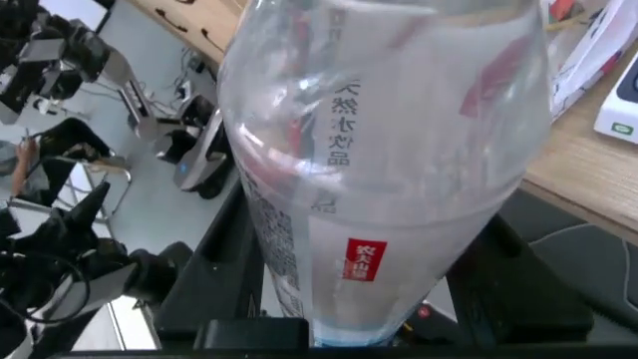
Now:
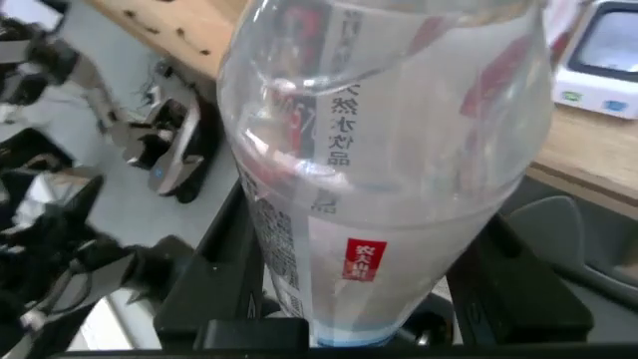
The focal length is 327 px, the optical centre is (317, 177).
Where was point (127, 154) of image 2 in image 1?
[155, 148]
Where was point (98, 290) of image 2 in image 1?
[97, 299]
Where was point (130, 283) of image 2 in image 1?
[132, 291]
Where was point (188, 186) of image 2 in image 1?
[213, 183]
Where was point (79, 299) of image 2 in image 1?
[78, 308]
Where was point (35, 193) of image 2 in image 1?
[74, 180]
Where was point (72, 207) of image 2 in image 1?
[74, 215]
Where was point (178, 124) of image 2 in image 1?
[205, 120]
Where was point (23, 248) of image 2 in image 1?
[24, 255]
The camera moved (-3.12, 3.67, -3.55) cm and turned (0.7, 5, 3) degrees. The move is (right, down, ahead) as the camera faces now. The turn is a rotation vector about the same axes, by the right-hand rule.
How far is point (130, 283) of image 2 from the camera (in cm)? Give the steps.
In image 1: (132, 291)
Lens distortion: small
Without the rotation = (132, 291) rotated by (-0.7, -5, -3) degrees = (98, 313)
Disparity in x = 98 - 130 = -32 px
Pixels from centre = 98 - 317 = -219 px
Depth = (focal length * move right - pixels from centre * move ahead) / disparity = (327 * (-3.12) - (-219) * (-3.55)) / (-32) = (-1020.24 - 777.45) / (-32) = -1797.69 / (-32) = 56.2 cm
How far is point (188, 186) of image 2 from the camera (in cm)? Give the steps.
In image 1: (213, 183)
Lens distortion: small
Without the rotation = (213, 183) rotated by (-0.7, -5, -3) degrees = (181, 194)
Disparity in y = 194 - 186 = 8 px, too small to triangulate
Depth by eye ~ 166.3 cm
